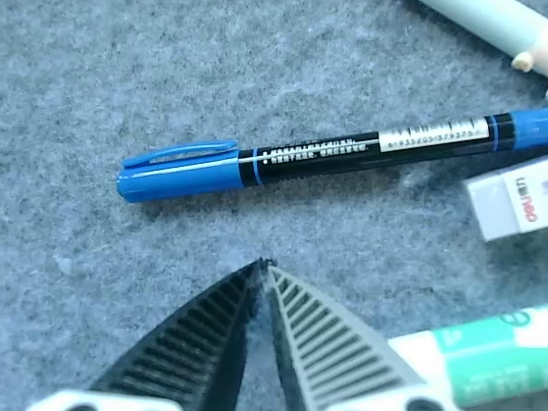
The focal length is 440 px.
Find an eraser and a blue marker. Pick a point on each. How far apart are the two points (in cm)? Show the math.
Eraser: pixel (530, 203), depth ≈ 11.2 cm
Blue marker: pixel (354, 151), depth ≈ 12.6 cm
Offset across the image ≈ 4.4 cm
Depth offset = 12.6 - 11.2 = 1.4 cm
Total distance = √(offset across the image² + depth offset²) = √(4.4² + 1.4²) = 4.6 cm
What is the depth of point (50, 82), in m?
0.15
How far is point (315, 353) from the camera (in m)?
0.09
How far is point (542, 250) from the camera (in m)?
0.12
